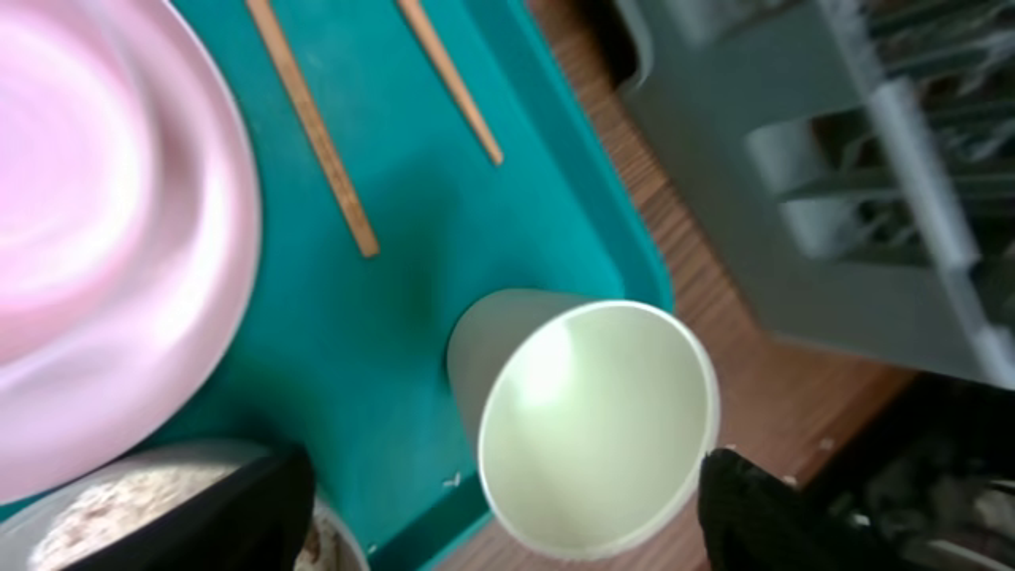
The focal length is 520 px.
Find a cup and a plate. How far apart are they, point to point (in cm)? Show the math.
Cup: at (579, 459), depth ≈ 19.0 cm
Plate: at (92, 390), depth ≈ 16.4 cm
Gap in the image plane ≈ 16.3 cm
Depth gap = 19.0 - 16.4 = 2.6 cm
Straight-line distance = sqrt(gap in the image plane^2 + depth gap^2) = sqrt(16.3^2 + 2.6^2) = 16.5 cm
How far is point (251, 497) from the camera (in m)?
0.077
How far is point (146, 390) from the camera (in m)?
0.167
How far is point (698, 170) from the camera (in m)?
0.220
